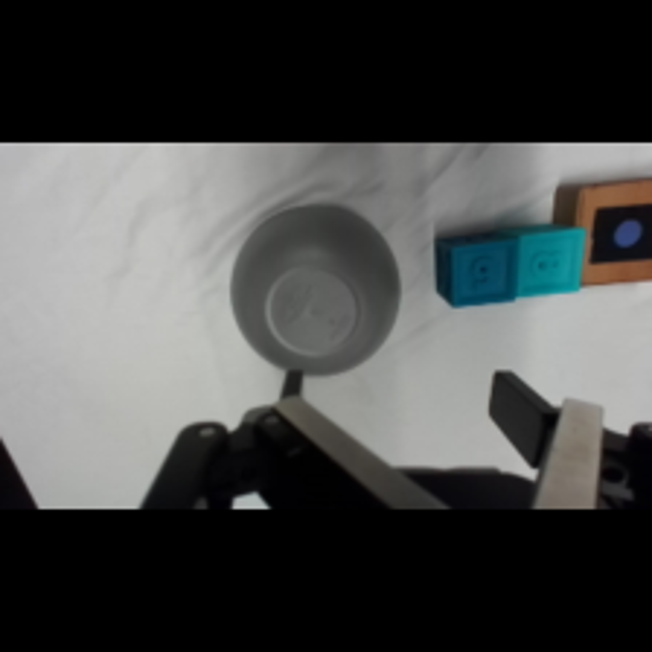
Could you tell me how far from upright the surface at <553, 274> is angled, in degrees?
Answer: 86
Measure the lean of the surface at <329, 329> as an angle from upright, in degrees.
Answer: 87
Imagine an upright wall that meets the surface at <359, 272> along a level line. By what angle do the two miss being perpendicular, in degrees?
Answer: 44
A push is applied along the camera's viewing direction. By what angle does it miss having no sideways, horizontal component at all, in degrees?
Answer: 19
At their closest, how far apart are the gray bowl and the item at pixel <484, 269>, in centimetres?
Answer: 3.8
